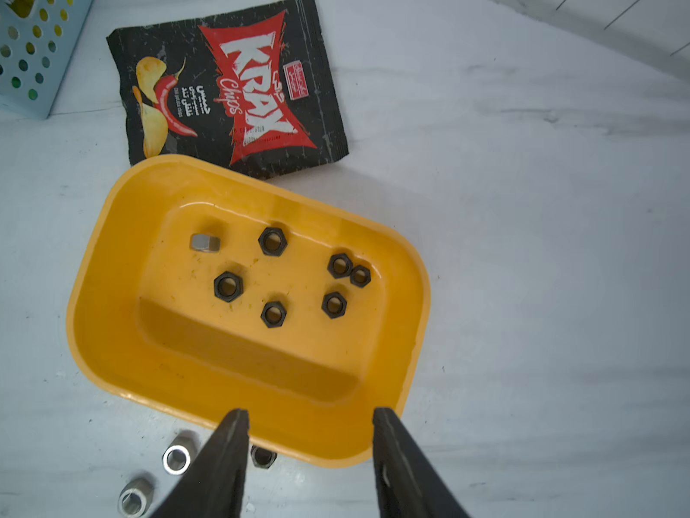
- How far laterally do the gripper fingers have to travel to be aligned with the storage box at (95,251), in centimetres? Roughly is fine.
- Left 15 centimeters
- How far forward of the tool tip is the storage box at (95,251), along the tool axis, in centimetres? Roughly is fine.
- 12 centimeters
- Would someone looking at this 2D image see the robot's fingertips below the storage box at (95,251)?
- Yes
